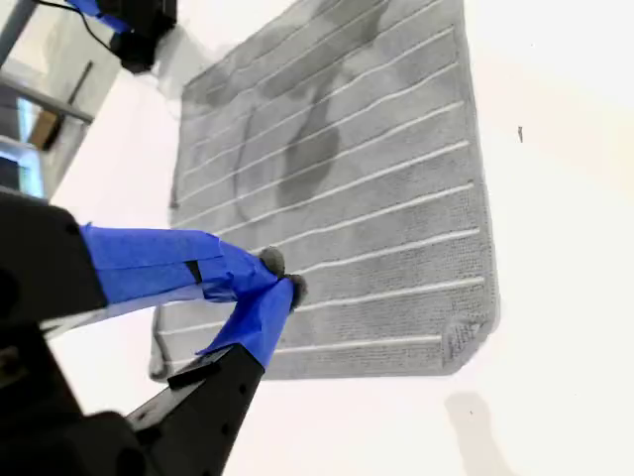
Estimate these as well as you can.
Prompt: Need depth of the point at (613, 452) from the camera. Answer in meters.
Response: 0.16

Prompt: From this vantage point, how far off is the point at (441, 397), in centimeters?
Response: 21

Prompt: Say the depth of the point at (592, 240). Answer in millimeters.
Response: 182

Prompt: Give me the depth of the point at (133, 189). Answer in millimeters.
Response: 518

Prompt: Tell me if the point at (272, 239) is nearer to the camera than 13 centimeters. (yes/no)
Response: no

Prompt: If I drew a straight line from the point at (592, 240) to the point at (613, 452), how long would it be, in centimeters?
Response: 8

